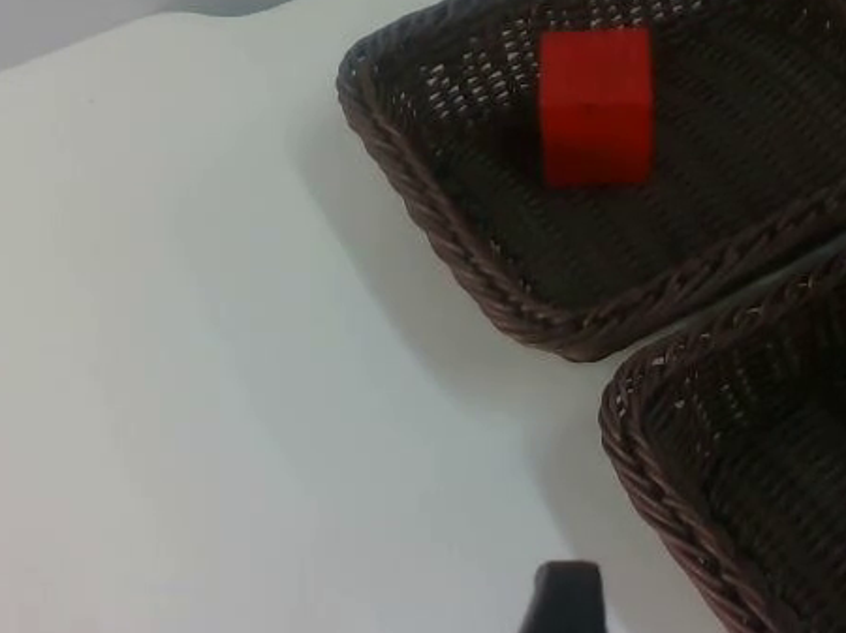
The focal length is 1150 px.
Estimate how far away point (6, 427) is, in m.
0.493
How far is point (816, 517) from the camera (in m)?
0.450
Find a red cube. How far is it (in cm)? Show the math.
Location: (598, 81)
Edges: (592, 30), (600, 182)
Size in the image = sqrt((600 - 592)**2 + (182 - 30)**2) = 152 px
Actual size ~ 6.7 cm
Distance from the camera = focal length * actual size / size in the image = 1150 * 6.7 / 152 = 50.7 cm
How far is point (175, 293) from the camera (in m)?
0.529
